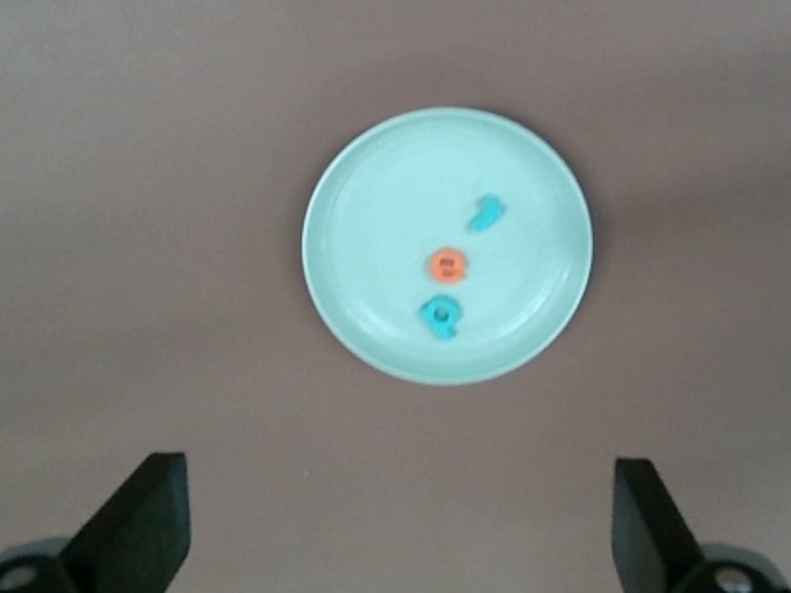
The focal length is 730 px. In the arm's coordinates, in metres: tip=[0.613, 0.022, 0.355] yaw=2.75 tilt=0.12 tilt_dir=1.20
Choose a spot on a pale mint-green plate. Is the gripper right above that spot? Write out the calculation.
Pale mint-green plate: at (437, 178)
Going straight down, the gripper lands at: (433, 175)
Gap right in the image ≈ 0.003 m
Gap up in the image ≈ -0.002 m
Image right, in the arm's axes = (cos(yaw), sin(yaw)) = (cos(2.75), sin(2.75)) = (-0.924, 0.382)
Image up, in the arm's axes = (-sin(yaw), cos(yaw)) = (-0.382, -0.924)
Move = gap right × image right + gap up × image up = 0.003 × (-0.924, 0.382) + (-0.002) × (-0.382, -0.924) = (-0.002, 0.003) m
Goal = tip + move = (0.613, 0.022) + (-0.002, 0.003) = (0.611, 0.025) m
Distance to move = √((-0.002)² + 0.003²) = 0.004 m
Lined up (within 0.02 m)? 0.004 < 0.02, so yes
